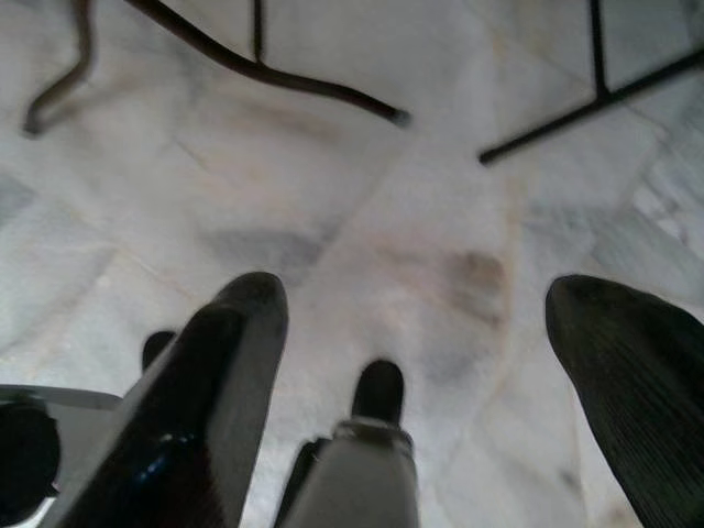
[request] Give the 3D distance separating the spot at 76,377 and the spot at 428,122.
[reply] 677 mm.
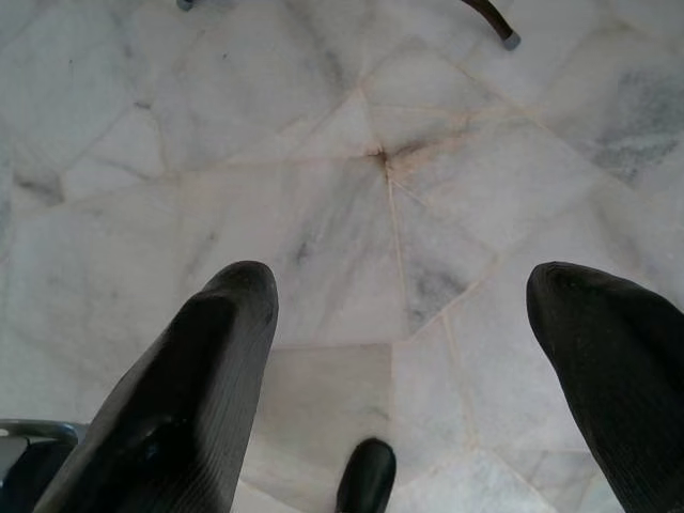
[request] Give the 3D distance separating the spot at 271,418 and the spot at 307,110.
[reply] 544 mm.
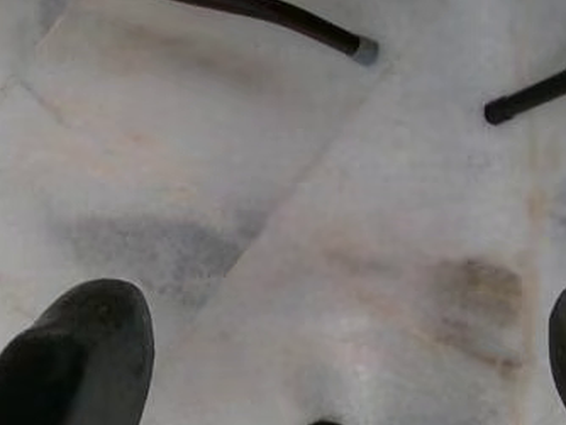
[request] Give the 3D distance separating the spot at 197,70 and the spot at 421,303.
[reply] 335 mm.
